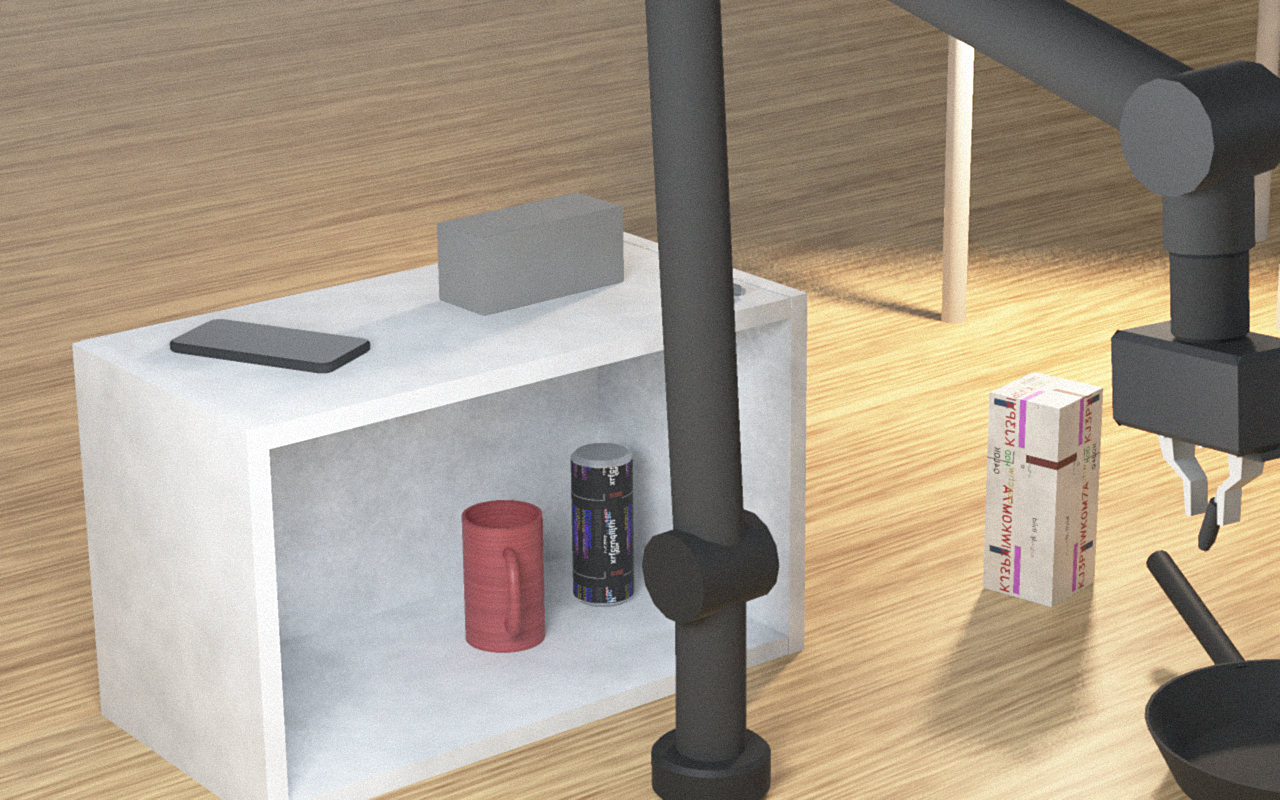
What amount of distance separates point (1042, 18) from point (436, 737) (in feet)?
2.616

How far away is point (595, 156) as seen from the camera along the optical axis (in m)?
3.992

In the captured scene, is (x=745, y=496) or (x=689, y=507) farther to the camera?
(x=745, y=496)

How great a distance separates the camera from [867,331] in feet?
10.478

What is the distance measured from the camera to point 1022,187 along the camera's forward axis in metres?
3.803

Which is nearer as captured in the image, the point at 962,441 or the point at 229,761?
the point at 229,761

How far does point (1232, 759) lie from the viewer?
2.141m

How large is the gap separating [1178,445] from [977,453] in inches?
44.17

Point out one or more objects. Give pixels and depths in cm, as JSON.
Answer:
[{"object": "can", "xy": [602, 524], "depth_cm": 237.1}, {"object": "mug", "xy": [503, 576], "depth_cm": 228.9}]

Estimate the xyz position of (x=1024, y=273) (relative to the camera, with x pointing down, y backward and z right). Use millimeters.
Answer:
(-154, -3410, 469)

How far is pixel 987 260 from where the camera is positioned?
11.370 ft

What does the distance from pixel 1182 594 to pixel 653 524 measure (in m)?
0.466

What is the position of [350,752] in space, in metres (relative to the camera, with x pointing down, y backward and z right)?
(0.270, -2.138, -0.222)

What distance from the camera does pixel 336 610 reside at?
2366 mm

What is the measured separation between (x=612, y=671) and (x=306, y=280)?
1256 millimetres

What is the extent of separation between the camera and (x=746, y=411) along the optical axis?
2.321 metres

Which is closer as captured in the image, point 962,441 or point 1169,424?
point 1169,424

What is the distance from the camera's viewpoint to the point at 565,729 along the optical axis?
2208 mm
